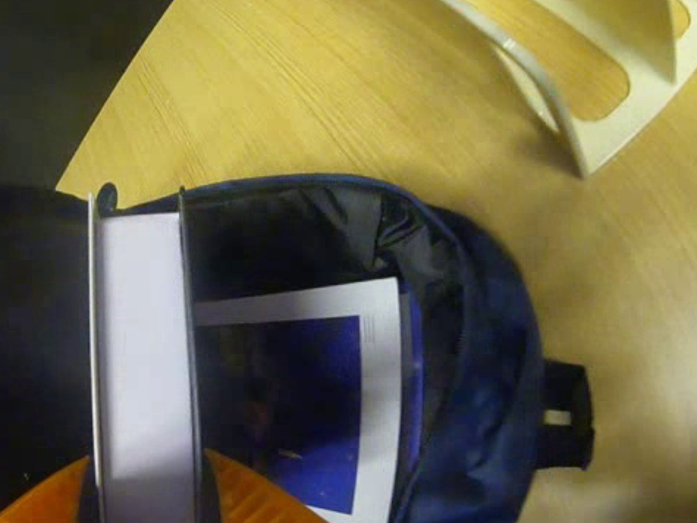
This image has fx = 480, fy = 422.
Q: What's the range from the camera to the spot at (x=388, y=213) in millimetres?
A: The camera is 259 mm from the spot at (x=388, y=213).
Q: Can you tell me whether the spot at (x=289, y=212) or the spot at (x=241, y=3) is closer to the camera?
A: the spot at (x=289, y=212)
Q: Estimate how far from the lens the spot at (x=308, y=60) is. I need it in millimetres.
A: Maybe 347 mm.
